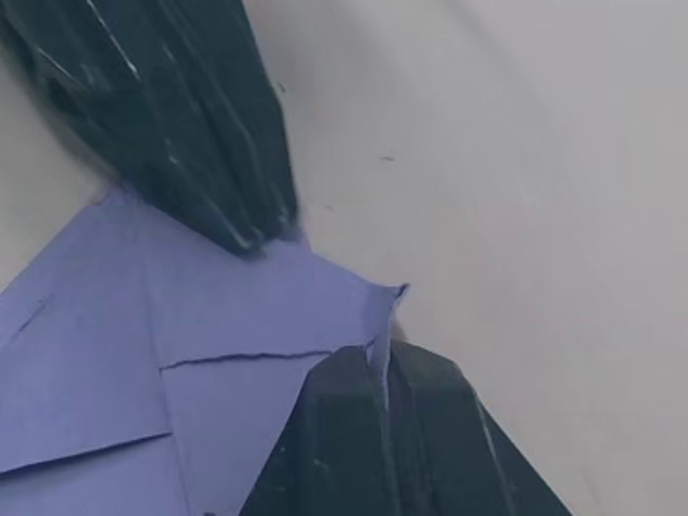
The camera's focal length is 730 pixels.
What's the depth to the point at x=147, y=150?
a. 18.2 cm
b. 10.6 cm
b.
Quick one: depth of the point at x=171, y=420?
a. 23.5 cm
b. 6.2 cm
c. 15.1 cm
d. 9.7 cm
d.
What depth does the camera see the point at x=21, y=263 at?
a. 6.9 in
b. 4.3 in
b.
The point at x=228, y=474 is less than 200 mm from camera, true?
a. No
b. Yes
b.
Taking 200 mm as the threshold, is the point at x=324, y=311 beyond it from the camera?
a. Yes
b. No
b.
